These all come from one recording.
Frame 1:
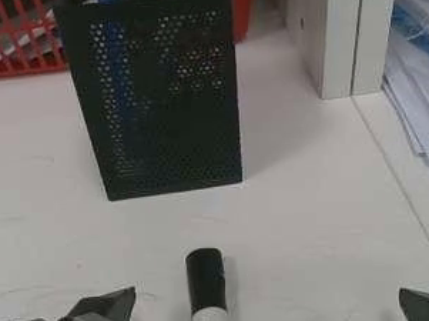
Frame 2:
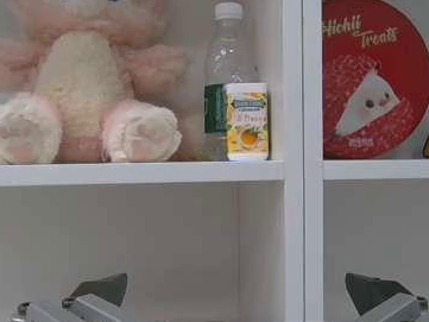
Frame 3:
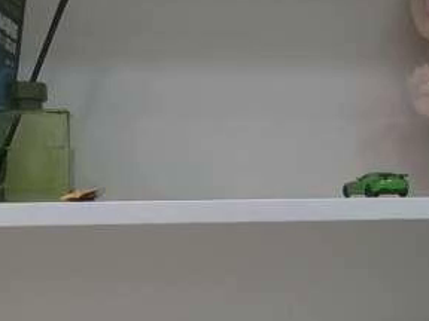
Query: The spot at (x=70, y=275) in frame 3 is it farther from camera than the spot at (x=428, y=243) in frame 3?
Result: no
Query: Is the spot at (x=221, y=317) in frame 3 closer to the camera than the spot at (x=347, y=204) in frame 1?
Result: no
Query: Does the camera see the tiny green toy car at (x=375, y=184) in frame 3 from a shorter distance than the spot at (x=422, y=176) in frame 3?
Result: yes
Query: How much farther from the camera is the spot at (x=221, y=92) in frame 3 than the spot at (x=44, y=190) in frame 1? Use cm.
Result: 42.2 centimetres
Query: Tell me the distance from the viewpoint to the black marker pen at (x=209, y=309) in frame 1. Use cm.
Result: 22.5 centimetres
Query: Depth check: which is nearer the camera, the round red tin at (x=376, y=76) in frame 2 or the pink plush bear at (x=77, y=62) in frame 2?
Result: the pink plush bear
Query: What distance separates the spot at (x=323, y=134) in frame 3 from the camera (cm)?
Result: 75.3 centimetres
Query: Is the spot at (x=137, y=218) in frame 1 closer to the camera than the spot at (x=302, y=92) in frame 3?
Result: yes
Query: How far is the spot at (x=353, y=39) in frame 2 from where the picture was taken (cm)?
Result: 61.7 centimetres
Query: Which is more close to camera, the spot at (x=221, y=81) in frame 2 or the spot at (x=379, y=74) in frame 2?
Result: the spot at (x=221, y=81) in frame 2
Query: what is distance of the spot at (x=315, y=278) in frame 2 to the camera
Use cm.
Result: 44.1 centimetres
